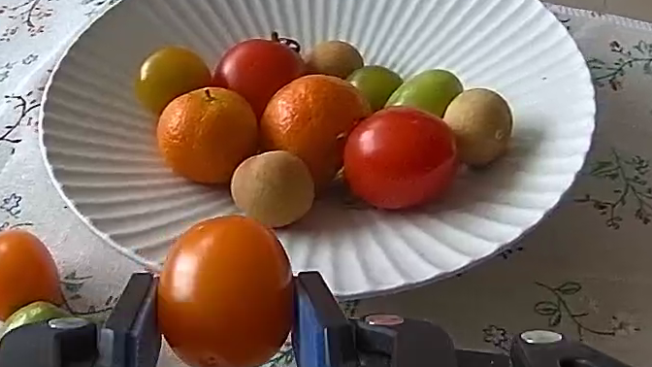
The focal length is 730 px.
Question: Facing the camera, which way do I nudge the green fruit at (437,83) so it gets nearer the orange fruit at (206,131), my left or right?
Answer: right

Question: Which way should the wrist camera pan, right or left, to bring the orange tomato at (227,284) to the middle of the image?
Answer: left

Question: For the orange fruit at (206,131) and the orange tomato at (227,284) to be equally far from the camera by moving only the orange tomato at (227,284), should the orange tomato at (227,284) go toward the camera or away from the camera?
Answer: away from the camera

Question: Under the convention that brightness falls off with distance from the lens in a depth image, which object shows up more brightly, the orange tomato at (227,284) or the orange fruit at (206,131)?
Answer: the orange tomato

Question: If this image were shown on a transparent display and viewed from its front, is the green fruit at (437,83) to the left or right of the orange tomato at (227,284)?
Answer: right

